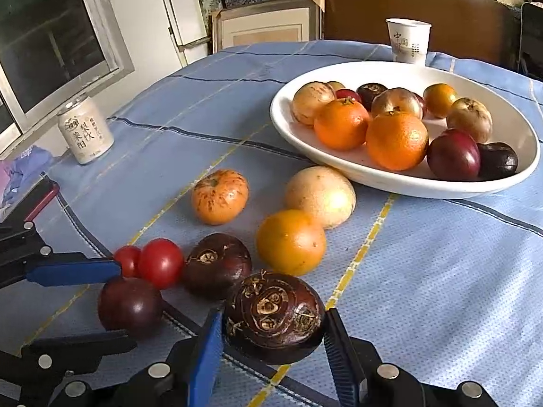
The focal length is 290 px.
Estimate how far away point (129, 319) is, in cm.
14.2
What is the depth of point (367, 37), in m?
1.006
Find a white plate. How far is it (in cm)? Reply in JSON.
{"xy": [513, 130], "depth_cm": 19.7}
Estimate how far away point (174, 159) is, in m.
0.289
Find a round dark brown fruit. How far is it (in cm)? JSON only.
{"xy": [274, 313], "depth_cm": 11.2}
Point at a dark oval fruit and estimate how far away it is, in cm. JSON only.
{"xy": [452, 156], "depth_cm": 16.2}
